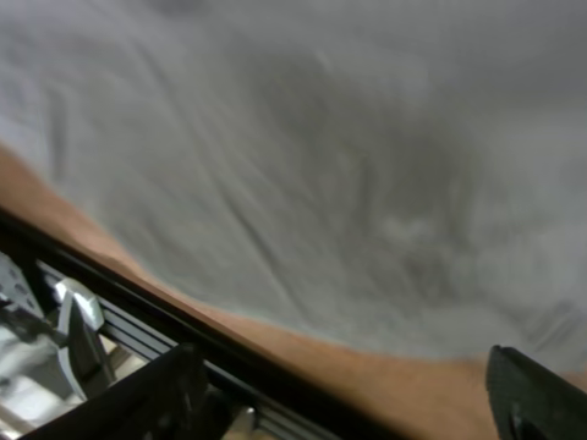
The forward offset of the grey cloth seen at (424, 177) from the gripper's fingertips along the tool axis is 43 mm.
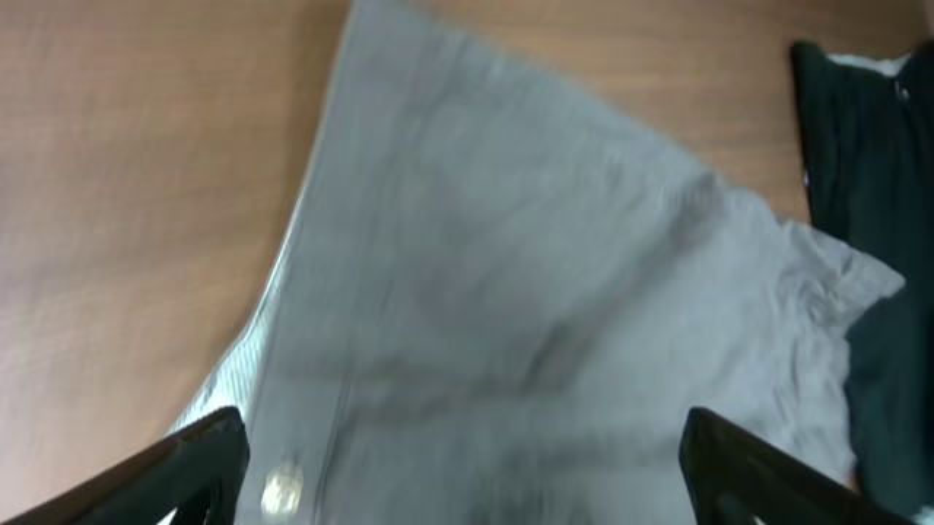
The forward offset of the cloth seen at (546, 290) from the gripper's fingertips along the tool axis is 181 mm.
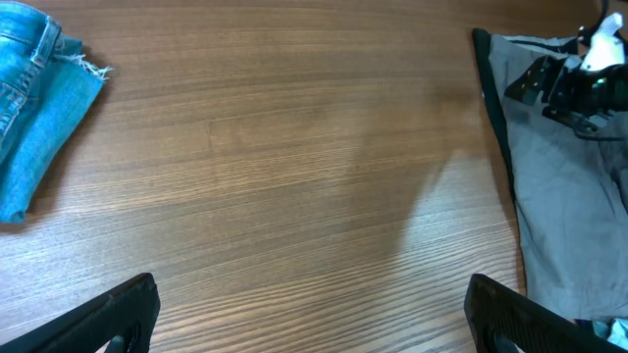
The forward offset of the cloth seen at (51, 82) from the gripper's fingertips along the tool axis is 292 mm.
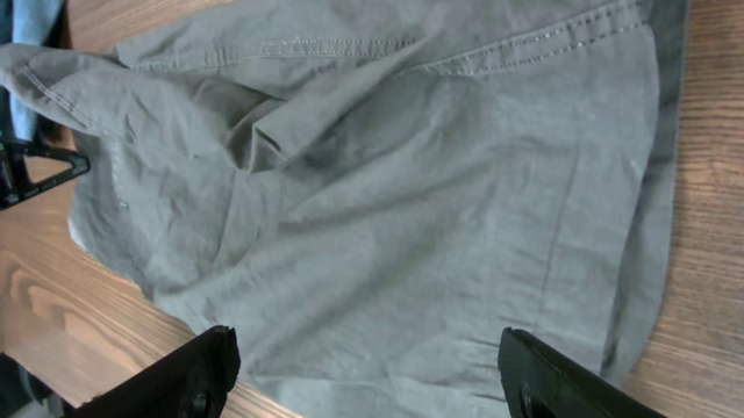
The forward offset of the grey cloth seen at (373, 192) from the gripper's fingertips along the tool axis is 141 mm.
